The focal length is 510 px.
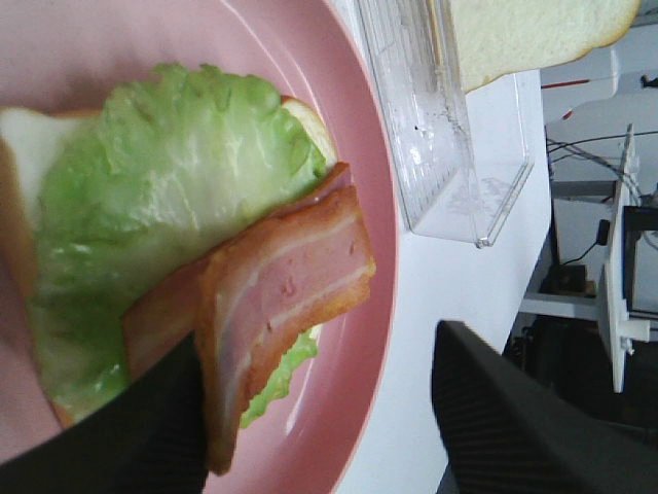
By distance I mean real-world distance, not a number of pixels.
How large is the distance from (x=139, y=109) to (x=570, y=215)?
3.898 meters

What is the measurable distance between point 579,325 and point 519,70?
7.495ft

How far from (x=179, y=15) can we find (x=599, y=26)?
0.289 metres

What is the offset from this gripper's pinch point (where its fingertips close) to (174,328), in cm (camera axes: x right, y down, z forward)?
(-3.8, -0.6, 0.6)

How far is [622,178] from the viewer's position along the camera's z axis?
201.8cm

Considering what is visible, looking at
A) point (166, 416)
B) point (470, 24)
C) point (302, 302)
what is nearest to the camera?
point (166, 416)

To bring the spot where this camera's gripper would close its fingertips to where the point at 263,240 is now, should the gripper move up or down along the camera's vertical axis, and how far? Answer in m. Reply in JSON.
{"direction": "up", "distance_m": 0.027}

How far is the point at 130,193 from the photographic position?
0.126 metres

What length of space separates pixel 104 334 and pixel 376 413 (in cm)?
21.5

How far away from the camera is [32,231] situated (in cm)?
11.3

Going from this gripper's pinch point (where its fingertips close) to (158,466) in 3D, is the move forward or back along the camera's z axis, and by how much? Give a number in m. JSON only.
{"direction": "back", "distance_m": 0.044}

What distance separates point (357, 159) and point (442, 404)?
5.53 inches

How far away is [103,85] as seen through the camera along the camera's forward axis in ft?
0.486

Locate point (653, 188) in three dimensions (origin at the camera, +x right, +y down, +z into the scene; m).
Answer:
(2.050, -0.221, 3.217)

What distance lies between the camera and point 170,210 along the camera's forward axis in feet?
0.448

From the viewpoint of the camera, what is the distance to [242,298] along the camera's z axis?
12.2 centimetres

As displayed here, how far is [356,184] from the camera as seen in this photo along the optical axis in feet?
0.785

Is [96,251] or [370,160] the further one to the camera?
[370,160]

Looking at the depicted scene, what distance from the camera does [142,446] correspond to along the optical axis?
0.071 metres

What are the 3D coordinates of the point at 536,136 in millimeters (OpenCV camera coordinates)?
(263, -110, 641)

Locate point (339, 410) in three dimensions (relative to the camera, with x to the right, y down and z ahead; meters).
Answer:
(0.006, 0.081, 0.222)

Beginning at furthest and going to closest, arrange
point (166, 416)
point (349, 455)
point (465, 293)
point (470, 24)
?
1. point (465, 293)
2. point (470, 24)
3. point (349, 455)
4. point (166, 416)

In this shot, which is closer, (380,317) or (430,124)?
(380,317)

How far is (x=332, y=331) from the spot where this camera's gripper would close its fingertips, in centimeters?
11.7

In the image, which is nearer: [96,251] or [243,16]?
[96,251]

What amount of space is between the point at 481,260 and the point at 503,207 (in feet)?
0.427

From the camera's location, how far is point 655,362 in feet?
7.689
